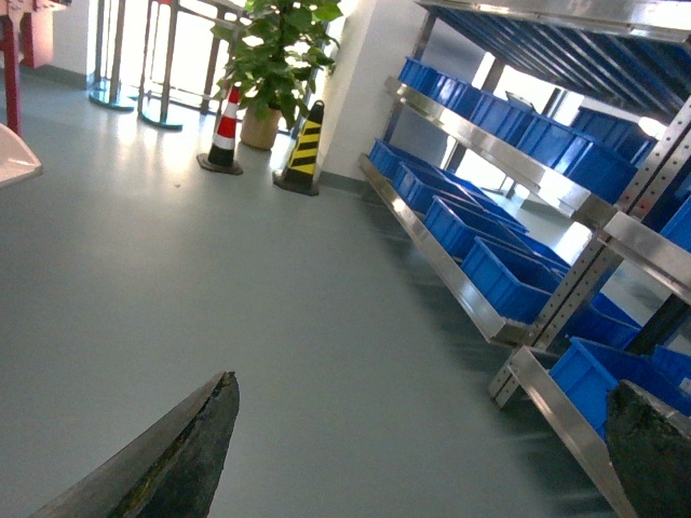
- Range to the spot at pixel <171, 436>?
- 7.6 centimeters.
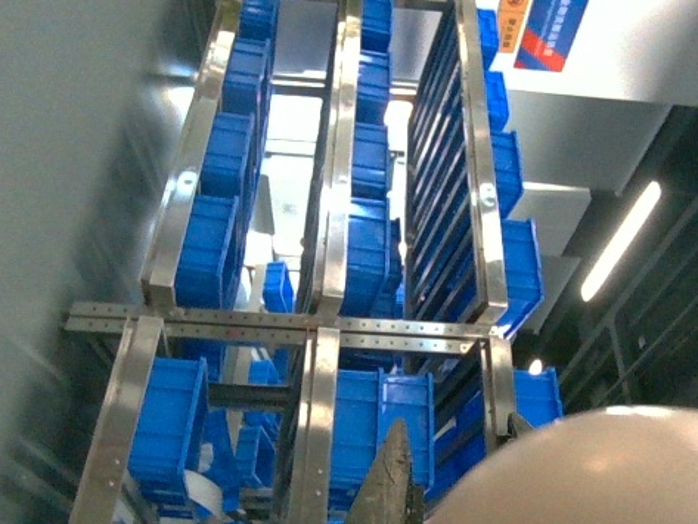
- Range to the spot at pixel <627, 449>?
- 6.3 centimeters.
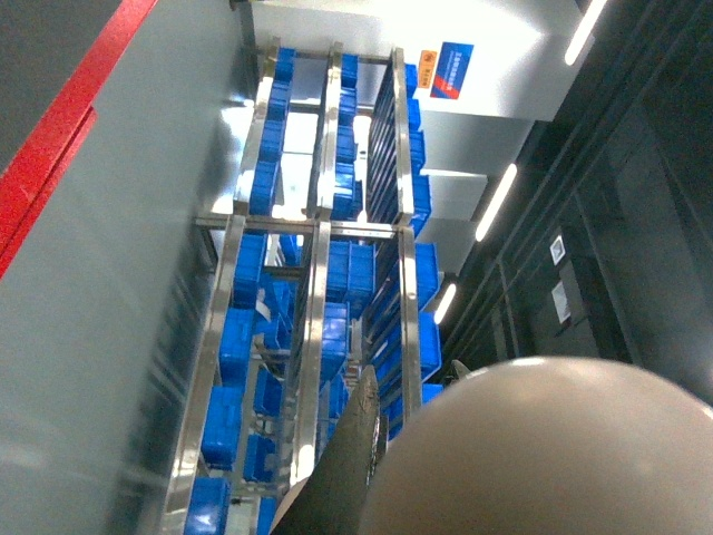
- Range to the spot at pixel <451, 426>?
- 7.6 centimeters.
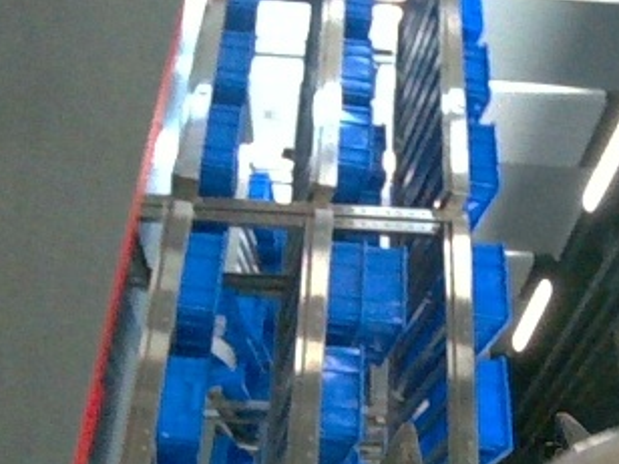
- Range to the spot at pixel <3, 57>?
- 42.5 centimeters.
